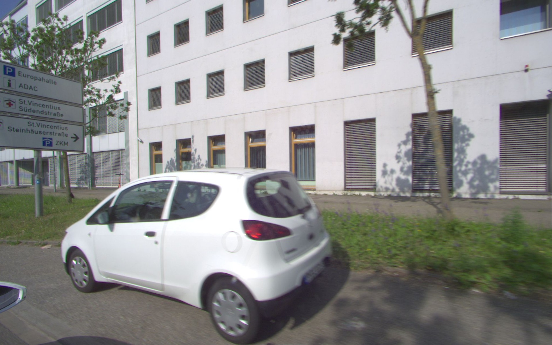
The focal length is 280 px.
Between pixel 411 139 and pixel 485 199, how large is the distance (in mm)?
3141

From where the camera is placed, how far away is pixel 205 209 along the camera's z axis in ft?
8.53

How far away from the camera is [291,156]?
543 inches

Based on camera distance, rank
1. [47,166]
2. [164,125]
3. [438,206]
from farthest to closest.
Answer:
1. [47,166]
2. [164,125]
3. [438,206]

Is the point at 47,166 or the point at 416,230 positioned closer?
the point at 416,230

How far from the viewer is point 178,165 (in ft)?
58.9

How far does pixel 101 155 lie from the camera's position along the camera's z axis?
75.2ft

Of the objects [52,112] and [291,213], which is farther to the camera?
[52,112]

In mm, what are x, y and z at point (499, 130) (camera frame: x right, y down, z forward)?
(7522, -1548, 9526)

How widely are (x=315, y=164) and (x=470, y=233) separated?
27.7 ft

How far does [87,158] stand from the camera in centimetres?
2418

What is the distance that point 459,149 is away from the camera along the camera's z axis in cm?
1014

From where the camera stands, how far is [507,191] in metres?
9.95

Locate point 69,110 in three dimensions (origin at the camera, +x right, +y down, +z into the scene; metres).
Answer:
(-7.41, -2.30, 10.10)

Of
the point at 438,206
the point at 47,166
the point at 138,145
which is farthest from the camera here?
the point at 47,166

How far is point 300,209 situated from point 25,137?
9758 millimetres

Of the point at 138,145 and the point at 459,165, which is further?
the point at 138,145

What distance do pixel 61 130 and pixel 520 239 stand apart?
12739 millimetres

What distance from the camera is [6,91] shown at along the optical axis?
8.71 metres

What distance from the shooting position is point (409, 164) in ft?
36.0

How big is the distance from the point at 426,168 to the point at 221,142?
10982mm

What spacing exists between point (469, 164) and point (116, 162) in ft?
89.6

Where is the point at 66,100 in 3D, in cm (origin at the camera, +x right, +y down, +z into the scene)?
(-746, -265, 1004)
